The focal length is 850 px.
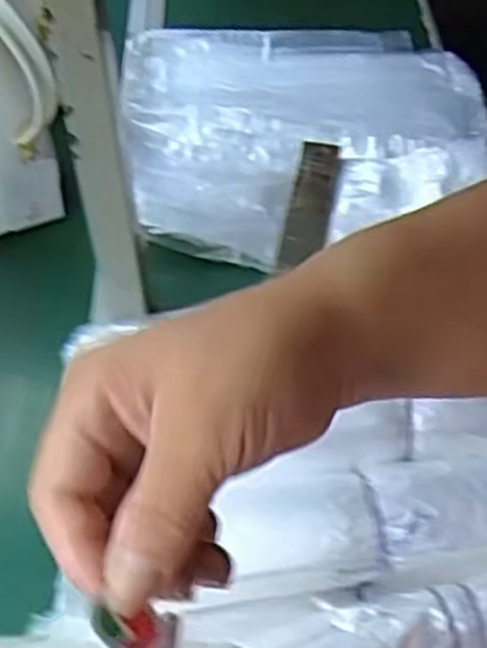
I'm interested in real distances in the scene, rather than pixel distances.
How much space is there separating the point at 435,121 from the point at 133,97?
335 millimetres

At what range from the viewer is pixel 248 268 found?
775mm

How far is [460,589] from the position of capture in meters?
0.484

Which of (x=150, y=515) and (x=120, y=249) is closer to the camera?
(x=150, y=515)

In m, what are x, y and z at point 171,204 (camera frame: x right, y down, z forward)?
(-0.065, -0.110, 0.777)

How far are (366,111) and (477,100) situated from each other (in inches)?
4.89

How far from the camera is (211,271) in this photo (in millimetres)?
773

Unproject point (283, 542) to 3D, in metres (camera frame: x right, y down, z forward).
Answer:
(0.024, 0.130, 0.511)

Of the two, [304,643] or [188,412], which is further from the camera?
[304,643]

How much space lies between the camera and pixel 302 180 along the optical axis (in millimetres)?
833

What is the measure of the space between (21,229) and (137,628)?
61.5 cm

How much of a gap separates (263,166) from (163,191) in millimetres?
118

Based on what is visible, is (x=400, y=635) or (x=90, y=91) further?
(x=90, y=91)

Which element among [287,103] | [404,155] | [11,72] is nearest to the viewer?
[11,72]

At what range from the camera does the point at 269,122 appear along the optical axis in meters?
0.900

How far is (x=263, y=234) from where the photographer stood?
779mm

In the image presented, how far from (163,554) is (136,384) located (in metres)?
0.049

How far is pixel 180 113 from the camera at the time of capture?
90.0cm

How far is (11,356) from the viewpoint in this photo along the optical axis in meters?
0.800

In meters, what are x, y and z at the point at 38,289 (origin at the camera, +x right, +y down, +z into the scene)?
(-0.195, -0.034, 0.823)

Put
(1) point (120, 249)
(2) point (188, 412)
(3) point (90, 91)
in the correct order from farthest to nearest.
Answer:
(1) point (120, 249), (3) point (90, 91), (2) point (188, 412)

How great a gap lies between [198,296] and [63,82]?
27.8 centimetres

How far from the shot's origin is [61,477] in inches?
9.85
